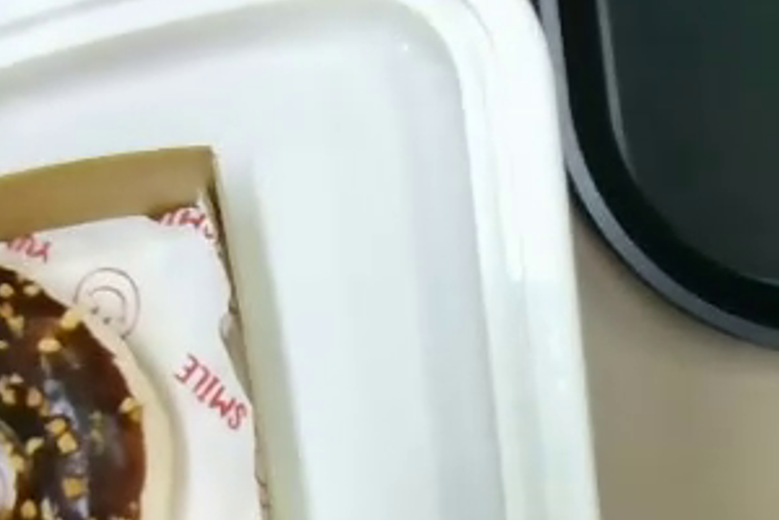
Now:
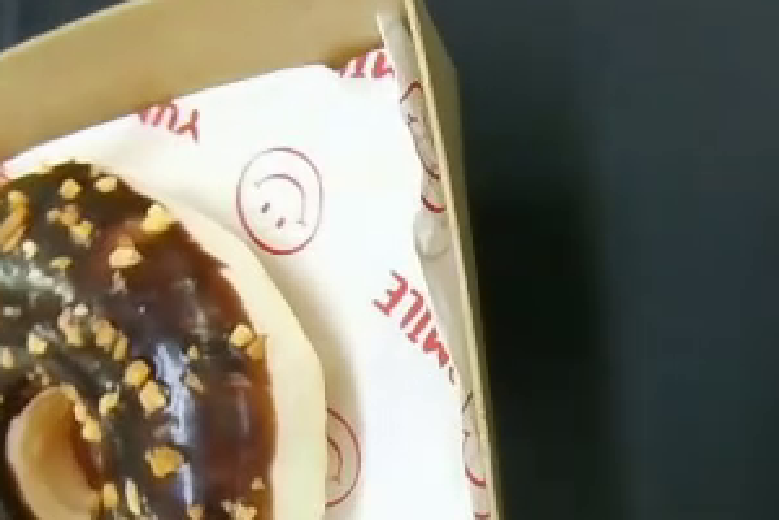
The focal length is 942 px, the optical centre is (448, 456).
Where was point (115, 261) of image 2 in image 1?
moved
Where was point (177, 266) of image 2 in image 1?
moved
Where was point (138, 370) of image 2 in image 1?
moved
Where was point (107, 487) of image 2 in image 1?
moved
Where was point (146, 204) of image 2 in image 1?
moved
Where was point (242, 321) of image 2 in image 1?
moved
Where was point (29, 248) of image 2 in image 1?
moved
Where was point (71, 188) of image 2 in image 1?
moved
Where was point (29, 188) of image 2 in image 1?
moved
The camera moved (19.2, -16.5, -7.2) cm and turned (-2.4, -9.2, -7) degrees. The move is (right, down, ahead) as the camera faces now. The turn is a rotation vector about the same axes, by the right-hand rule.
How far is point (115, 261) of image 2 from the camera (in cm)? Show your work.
In image 1: it moved, so can't triangulate
Depth by eye ≈ 12.3 cm
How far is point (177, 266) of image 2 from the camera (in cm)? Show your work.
In image 1: it moved, so can't triangulate
Depth by eye ≈ 12.3 cm
